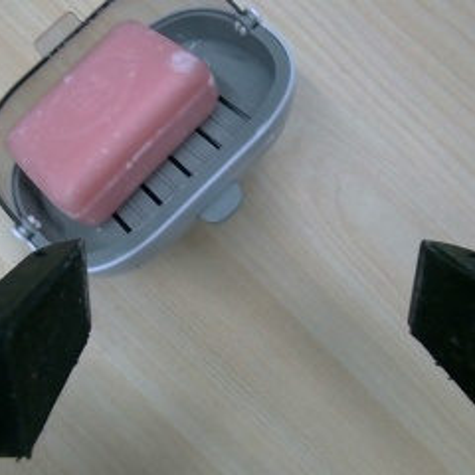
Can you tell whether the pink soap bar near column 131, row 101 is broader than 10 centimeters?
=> No.
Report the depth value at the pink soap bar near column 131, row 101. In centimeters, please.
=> Somewhere near 16.5 centimeters.
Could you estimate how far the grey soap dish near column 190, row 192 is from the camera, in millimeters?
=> About 166 millimeters.
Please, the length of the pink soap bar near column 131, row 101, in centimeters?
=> 7.8 centimeters.
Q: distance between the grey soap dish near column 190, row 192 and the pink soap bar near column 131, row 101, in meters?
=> About 0.042 meters.
